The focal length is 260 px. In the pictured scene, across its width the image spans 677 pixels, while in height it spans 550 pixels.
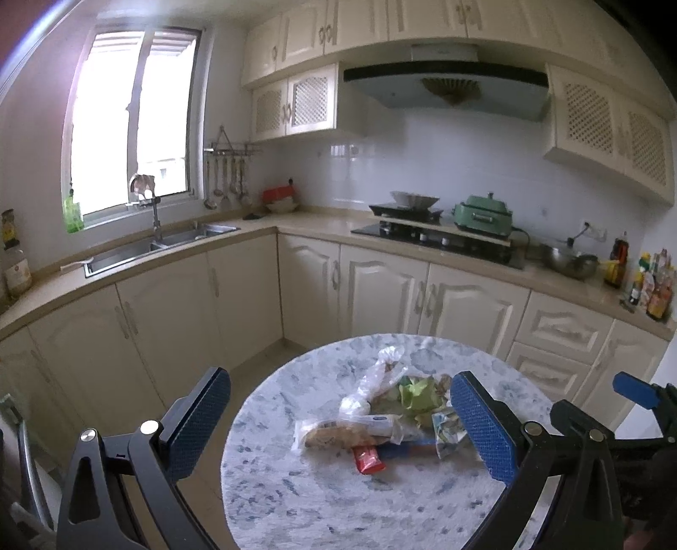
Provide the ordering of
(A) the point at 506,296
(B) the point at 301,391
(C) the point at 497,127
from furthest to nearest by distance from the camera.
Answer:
(C) the point at 497,127 > (A) the point at 506,296 > (B) the point at 301,391

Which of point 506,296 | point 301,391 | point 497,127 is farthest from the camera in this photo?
point 497,127

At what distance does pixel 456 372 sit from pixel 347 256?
806 mm

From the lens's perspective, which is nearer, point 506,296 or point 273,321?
point 506,296

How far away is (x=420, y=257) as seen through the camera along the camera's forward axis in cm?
100.2

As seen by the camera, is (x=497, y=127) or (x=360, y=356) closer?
(x=360, y=356)

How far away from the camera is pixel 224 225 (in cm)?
137.9

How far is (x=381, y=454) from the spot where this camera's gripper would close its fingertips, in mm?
269

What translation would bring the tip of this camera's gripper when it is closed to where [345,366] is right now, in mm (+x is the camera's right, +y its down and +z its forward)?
(10, 92, 371)

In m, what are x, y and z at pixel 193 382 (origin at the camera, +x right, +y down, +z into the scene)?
(-0.712, 0.403, 1.128)

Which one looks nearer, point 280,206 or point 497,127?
point 497,127

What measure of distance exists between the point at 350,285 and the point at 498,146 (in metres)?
1.085

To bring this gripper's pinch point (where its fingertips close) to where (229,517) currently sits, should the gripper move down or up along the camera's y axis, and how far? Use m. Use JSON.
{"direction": "down", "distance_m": 0.219}

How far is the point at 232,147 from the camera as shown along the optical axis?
148.8 centimetres

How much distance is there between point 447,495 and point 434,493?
19mm

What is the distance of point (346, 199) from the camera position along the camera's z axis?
1.688 metres

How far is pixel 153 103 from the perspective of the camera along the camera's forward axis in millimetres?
1009

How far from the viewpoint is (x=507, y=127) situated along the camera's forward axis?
3.285 feet

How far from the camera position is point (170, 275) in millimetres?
924

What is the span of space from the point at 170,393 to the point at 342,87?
71.36 inches

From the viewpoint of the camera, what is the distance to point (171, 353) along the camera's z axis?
1.002m

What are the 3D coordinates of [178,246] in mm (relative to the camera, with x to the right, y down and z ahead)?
(-681, -218, 978)

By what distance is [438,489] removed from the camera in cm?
26.6

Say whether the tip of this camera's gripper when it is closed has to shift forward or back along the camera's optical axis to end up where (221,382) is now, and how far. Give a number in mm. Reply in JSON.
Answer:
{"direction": "back", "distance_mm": 28}

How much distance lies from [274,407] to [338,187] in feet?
5.192

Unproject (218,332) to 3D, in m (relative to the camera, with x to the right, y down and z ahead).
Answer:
(-0.587, 0.161, 1.207)

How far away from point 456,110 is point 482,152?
0.932 ft
